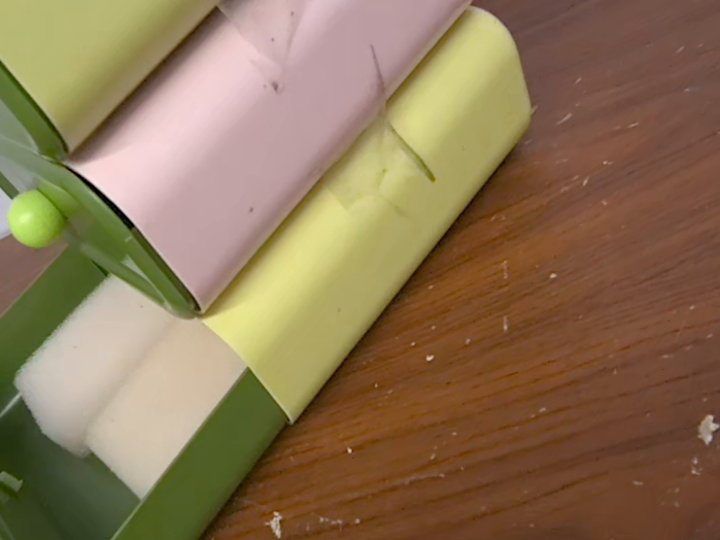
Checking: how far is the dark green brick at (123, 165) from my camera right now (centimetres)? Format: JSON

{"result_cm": null}

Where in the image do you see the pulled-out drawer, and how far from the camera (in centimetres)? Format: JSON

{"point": [130, 538], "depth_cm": 26.2}

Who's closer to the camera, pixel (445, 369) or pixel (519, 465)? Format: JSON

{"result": "pixel (519, 465)"}

